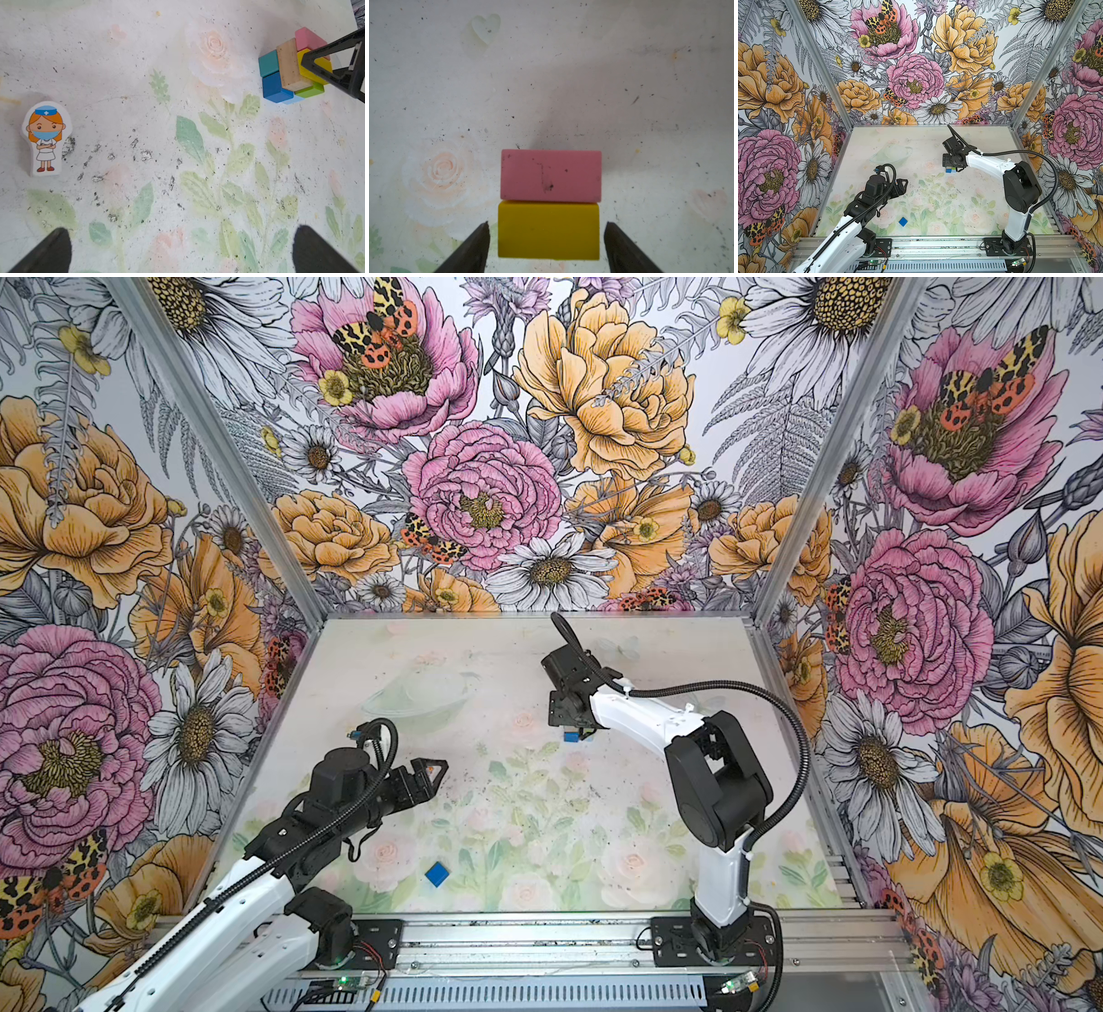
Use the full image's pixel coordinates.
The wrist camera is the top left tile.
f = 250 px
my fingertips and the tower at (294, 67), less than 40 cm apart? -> yes
